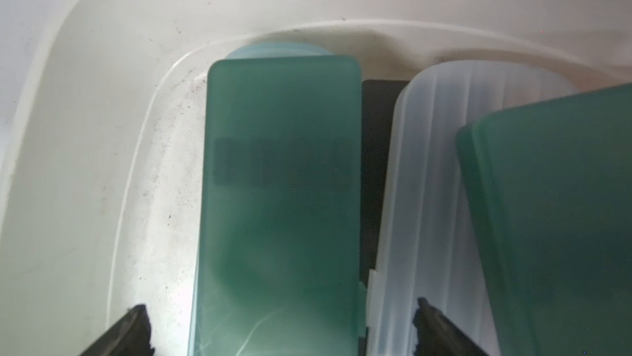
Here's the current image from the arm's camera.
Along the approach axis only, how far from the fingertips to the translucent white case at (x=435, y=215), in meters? It's 0.043 meters.
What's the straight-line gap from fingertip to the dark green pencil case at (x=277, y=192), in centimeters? Roughly 4.5 centimeters.
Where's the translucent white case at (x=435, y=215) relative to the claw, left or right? Confirmed: right.
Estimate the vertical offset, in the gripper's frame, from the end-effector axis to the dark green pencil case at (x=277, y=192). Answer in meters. Go 0.023 meters up.
